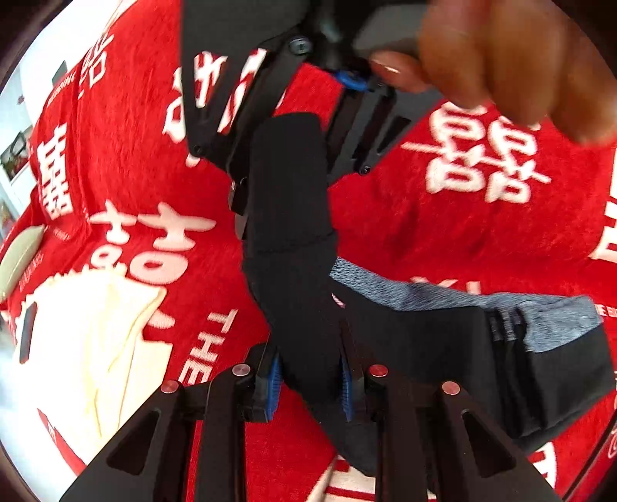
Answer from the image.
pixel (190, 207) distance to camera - 34.9 cm.
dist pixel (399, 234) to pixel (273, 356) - 26.2 cm.
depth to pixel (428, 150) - 21.9 cm.
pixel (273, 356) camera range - 8.8 cm.
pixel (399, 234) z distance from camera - 29.9 cm.
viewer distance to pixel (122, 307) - 28.5 cm.
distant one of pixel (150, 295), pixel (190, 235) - Pixel (190, 235).
